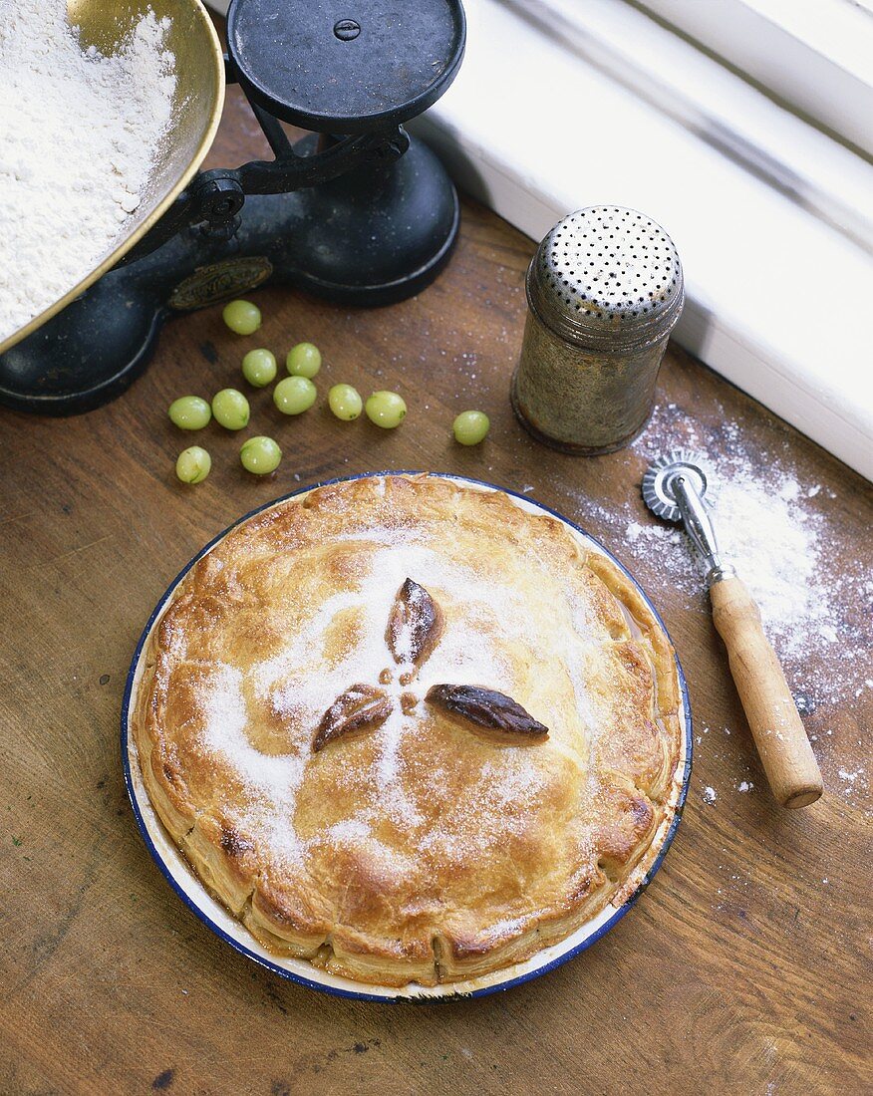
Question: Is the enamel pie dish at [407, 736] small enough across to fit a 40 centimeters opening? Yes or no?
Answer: yes

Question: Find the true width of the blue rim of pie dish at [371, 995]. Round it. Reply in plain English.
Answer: In reality, the blue rim of pie dish at [371, 995] is 24 centimeters wide.

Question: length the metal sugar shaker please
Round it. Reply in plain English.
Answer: Measured end to end, the metal sugar shaker is approximately 11 centimeters.

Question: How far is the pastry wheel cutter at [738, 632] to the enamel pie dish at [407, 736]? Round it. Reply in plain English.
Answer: Measured point to point, the pastry wheel cutter at [738, 632] and the enamel pie dish at [407, 736] are 17 centimeters apart.

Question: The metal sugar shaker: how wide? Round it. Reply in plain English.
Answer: The metal sugar shaker is roughly 6 centimeters across.

